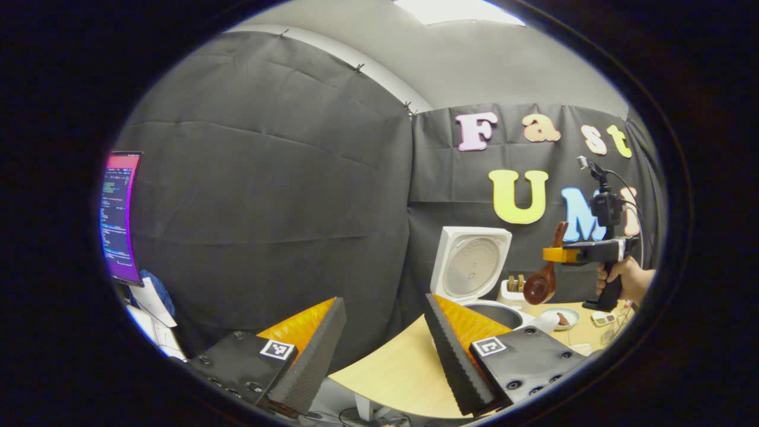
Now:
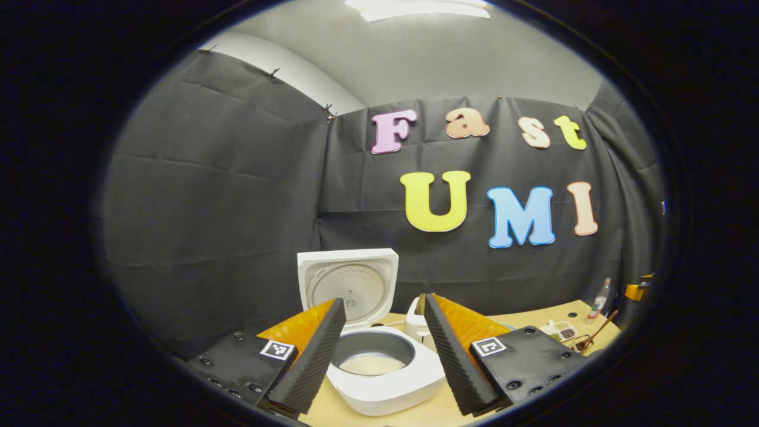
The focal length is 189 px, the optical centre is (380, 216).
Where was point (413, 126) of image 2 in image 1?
[494, 128]
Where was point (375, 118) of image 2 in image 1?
[458, 118]
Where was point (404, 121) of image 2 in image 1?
[486, 122]
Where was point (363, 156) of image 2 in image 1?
[451, 152]
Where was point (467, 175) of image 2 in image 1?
[545, 175]
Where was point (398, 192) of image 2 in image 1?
[485, 186]
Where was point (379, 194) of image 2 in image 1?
[468, 187]
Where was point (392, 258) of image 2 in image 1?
[507, 236]
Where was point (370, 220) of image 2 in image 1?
[461, 211]
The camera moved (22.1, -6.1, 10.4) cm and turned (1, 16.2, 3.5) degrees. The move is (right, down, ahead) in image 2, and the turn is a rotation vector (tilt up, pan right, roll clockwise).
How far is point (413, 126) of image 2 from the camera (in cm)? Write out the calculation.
Same point in image 1: (494, 128)
Lens distortion: too large to triangulate
Estimated depth ≈ 103.5 cm
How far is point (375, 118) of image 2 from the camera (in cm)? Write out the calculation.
Same point in image 1: (458, 118)
Lens distortion: too large to triangulate
Estimated depth ≈ 116.3 cm
